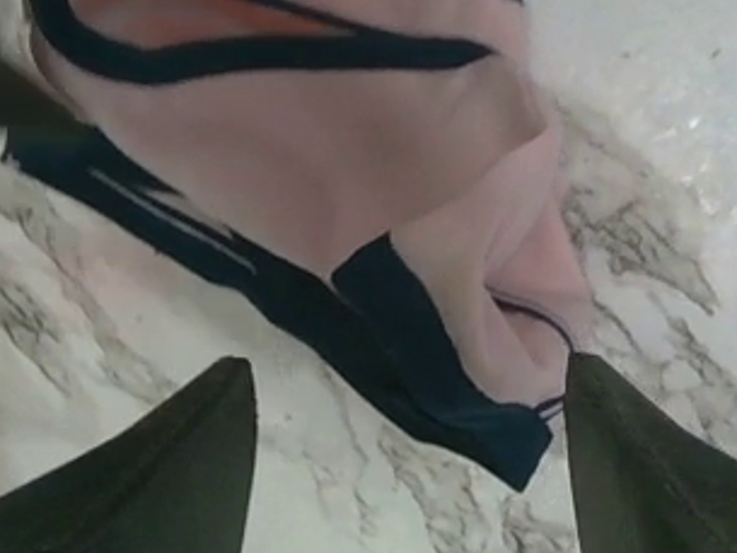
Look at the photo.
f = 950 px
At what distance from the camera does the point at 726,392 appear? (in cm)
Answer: Looks like 26.2 cm.
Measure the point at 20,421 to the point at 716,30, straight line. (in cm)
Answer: Somewhere around 22.8 cm.
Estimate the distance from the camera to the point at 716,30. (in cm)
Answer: It's 24.4 cm away.
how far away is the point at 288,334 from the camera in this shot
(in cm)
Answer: Depth: 27.5 cm.
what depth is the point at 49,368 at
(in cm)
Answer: 28.6 cm or so.
